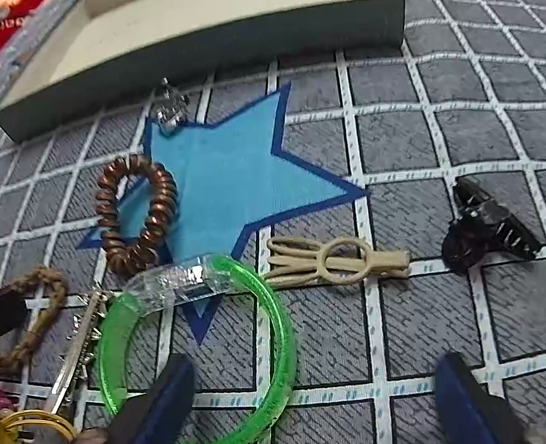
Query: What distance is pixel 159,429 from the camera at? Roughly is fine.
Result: Around 8 cm
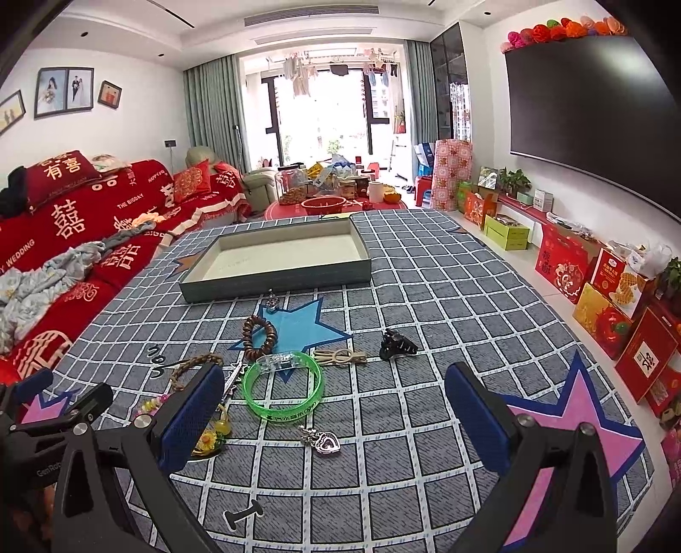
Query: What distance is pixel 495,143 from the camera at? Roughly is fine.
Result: Around 205 cm
